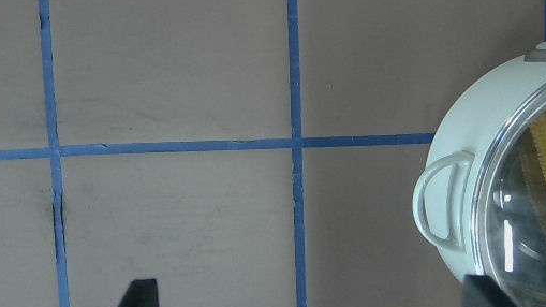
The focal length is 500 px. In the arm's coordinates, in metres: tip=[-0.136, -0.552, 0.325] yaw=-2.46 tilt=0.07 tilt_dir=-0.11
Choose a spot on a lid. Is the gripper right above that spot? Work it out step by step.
Lid: pixel (540, 220)
Where the gripper would land: (296, 149)
Error right in the image ≈ 0.214 m
Error up in the image ≈ -0.059 m
Image right, in the arm's axes = (cos(yaw), sin(yaw)) = (cos(-2.46), sin(-2.46)) = (-0.777, -0.630)
Image up, in the arm's axes = (-sin(yaw), cos(yaw)) = (0.630, -0.777)
Move = error right × image right + error up × image up = 0.214 × (-0.777, -0.630) + (-0.059) × (0.630, -0.777) = (-0.203, -0.089) m
Target = tip + move = (-0.136, -0.552) + (-0.203, -0.089) = (-0.339, -0.641) m
Distance to move = √((-0.203)² + (-0.089)²) = 0.222 m
Lined up (within 0.02 m)? 0.222 ≥ 0.02, so no
